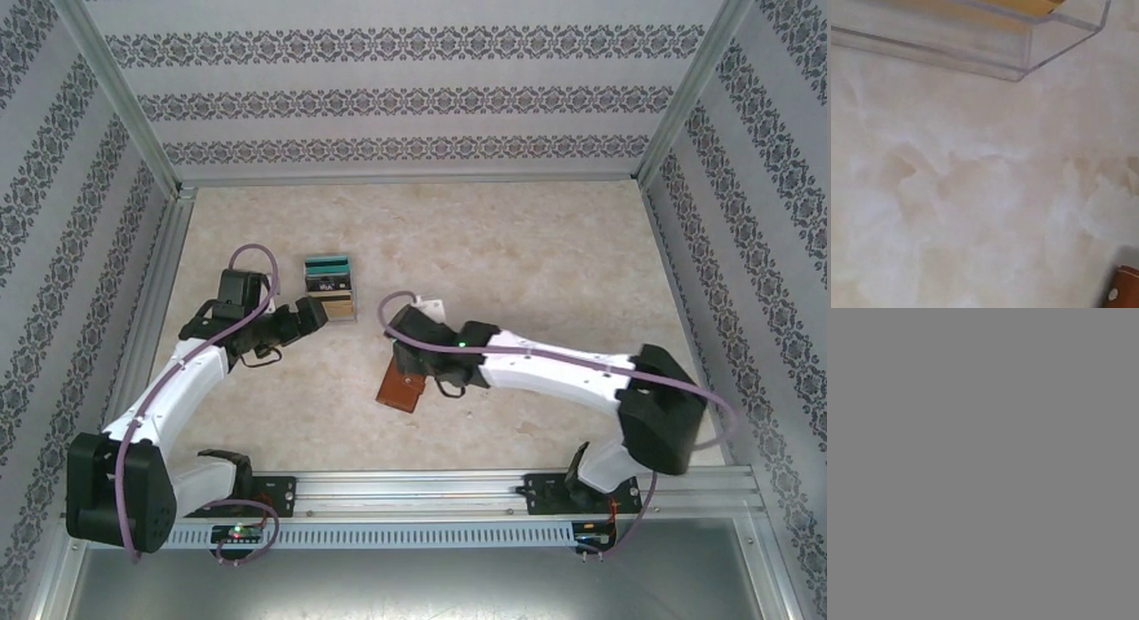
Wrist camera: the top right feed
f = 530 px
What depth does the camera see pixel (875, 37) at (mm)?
188 mm

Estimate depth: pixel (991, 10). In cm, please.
20.1 cm

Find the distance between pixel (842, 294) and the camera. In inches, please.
7.6 in

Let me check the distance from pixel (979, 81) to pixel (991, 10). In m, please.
0.031 m

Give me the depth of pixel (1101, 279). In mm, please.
271 mm

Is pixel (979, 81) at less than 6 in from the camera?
No

